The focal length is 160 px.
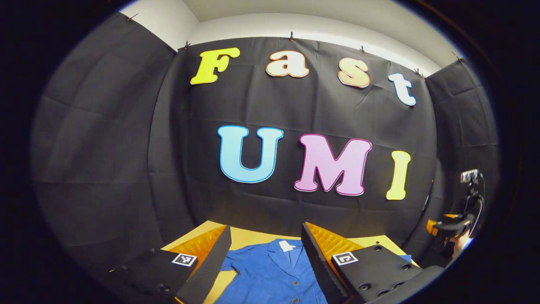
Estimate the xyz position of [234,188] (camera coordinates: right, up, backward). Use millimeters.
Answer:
(-191, -220, -812)

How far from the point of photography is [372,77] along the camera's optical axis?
0.717 meters

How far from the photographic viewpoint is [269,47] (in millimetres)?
817

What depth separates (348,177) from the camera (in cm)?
70.8

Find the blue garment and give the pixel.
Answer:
[272, 285]

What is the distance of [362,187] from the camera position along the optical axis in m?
0.695

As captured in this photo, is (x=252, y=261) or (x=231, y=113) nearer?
(x=252, y=261)

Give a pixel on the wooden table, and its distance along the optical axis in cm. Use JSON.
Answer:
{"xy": [245, 236], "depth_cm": 75.0}

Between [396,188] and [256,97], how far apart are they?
965 mm

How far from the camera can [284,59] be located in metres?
0.798

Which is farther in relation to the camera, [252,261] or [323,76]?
[323,76]

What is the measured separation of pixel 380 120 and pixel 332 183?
0.482 metres

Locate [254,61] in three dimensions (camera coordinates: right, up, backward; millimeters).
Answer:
(-88, 629, -814)

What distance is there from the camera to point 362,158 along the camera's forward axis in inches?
27.56

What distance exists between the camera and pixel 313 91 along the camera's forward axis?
75.7 cm

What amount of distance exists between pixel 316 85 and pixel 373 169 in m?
0.590

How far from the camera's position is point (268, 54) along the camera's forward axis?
2.661 feet

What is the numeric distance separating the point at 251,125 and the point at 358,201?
73.2 cm
